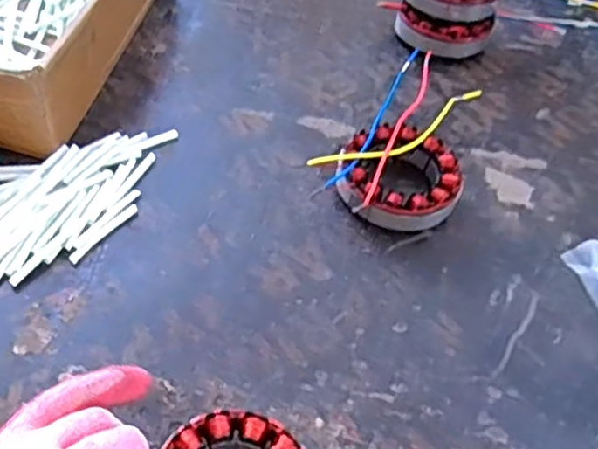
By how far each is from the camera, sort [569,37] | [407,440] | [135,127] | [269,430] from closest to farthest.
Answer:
1. [269,430]
2. [407,440]
3. [135,127]
4. [569,37]

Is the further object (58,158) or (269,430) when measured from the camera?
(58,158)

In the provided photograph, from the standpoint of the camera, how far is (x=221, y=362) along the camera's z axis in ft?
1.351

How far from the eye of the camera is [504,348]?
1.459 ft

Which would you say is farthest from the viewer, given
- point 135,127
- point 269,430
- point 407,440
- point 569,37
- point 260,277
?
point 569,37

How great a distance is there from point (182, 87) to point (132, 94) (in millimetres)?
45

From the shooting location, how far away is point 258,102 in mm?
562

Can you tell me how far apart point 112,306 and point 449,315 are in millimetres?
222

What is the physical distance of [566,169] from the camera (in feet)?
1.792

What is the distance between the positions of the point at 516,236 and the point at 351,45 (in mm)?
239

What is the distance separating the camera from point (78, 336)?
0.406 meters

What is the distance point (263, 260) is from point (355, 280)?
0.210 feet

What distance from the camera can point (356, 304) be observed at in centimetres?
44.8

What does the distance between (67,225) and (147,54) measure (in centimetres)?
21.0

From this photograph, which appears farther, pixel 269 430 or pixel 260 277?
pixel 260 277

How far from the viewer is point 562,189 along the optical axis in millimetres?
535

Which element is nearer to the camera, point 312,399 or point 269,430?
point 269,430

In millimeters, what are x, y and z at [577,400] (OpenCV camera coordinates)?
(161, 103, 427)

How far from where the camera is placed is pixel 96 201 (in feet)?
1.518

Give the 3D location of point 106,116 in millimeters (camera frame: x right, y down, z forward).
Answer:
(-162, -90, 523)

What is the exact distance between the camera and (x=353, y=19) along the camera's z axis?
2.129 ft

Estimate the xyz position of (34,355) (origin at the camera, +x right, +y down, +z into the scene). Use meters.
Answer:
(-0.165, 0.082, 0.394)

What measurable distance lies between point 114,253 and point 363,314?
0.173 meters
